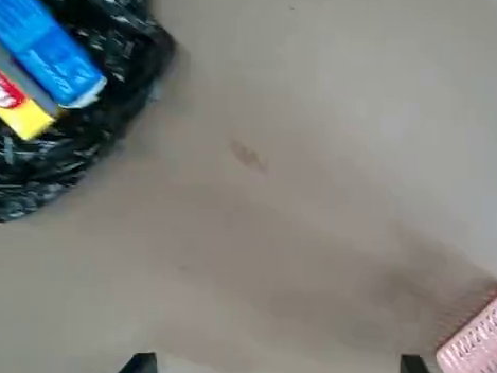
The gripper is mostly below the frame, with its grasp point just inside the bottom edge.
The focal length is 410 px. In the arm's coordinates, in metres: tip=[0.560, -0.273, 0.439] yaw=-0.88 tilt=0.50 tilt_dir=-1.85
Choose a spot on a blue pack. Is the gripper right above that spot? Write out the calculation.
Blue pack: pixel (10, 12)
Going straight down, the gripper lands at: (198, 98)
Error right in the picture ≈ -0.160 m
Error up in the picture ≈ 0.104 m
Picture right, in the arm's axes = (cos(yaw), sin(yaw)) = (cos(-0.88), sin(-0.88)) = (0.637, -0.771)
Picture up, in the arm's axes = (-sin(yaw), cos(yaw)) = (0.771, 0.637)
Move = error right * picture right + error up * picture up = -0.160 * (0.637, -0.771) + 0.104 * (0.771, 0.637) = (-0.022, 0.190) m
New position = tip + move = (0.560, -0.273) + (-0.022, 0.190) = (0.538, -0.083) m
Distance to move = sqrt((-0.022)^2 + 0.190^2) = 0.191 m
Lined up (within 0.02 m)? 0.191 >= 0.02, so no
